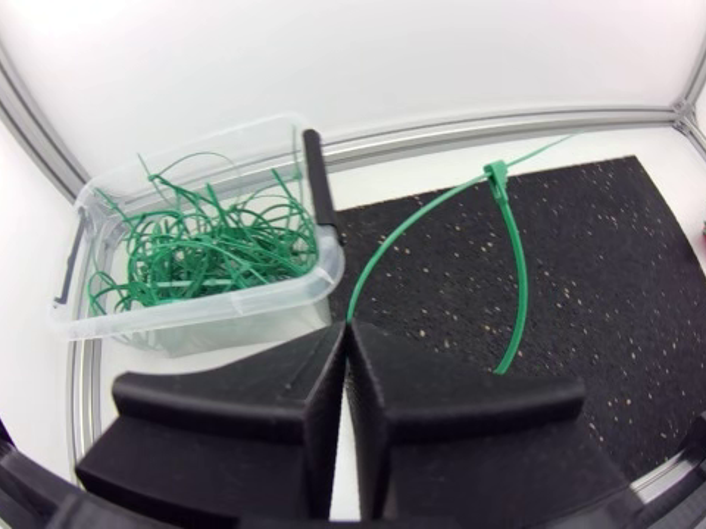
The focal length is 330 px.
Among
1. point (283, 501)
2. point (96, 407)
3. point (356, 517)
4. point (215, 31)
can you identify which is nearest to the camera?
point (283, 501)

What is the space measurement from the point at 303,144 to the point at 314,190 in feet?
0.173

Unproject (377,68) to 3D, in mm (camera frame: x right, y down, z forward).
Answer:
(34, -260, 389)

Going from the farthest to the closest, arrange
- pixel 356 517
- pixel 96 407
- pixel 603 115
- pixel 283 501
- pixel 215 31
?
pixel 603 115, pixel 96 407, pixel 215 31, pixel 356 517, pixel 283 501

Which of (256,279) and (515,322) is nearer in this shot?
(256,279)

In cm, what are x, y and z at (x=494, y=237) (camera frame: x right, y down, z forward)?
(17.8, -3.2, 39.2)

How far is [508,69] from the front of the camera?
41.2 centimetres

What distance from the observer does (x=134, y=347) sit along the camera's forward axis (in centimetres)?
37.1

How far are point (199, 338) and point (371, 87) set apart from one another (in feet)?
1.274

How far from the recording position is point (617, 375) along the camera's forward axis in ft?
0.949

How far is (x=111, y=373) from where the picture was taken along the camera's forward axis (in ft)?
1.169

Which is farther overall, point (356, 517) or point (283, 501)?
point (356, 517)

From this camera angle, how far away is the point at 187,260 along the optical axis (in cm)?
28.9

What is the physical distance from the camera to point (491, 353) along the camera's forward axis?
0.328m

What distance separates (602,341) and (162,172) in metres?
0.529

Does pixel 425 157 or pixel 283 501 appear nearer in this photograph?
pixel 283 501

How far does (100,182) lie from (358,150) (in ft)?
1.138

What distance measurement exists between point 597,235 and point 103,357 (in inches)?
28.37

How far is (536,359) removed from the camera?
0.317 metres

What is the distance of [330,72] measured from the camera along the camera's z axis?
384mm

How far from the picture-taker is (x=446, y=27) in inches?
13.52

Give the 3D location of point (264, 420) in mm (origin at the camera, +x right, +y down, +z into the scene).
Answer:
(-11, 20, 37)

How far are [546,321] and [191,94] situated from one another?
1.716 feet
